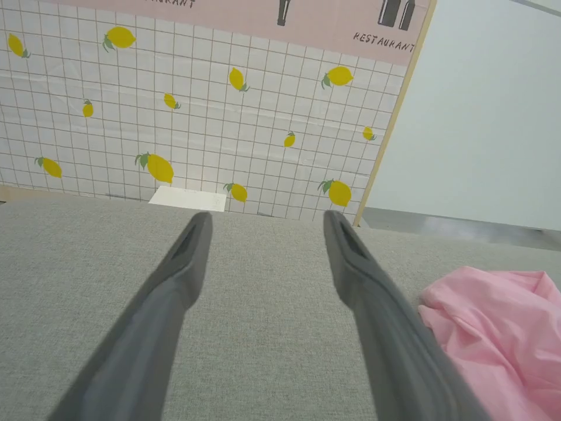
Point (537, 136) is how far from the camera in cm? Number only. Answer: 112.5
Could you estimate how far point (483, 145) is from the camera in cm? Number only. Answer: 112.2
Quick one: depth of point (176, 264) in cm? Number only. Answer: 8.0
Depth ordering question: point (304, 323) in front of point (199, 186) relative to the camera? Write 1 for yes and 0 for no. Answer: 1
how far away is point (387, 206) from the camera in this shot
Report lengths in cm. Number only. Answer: 122.3
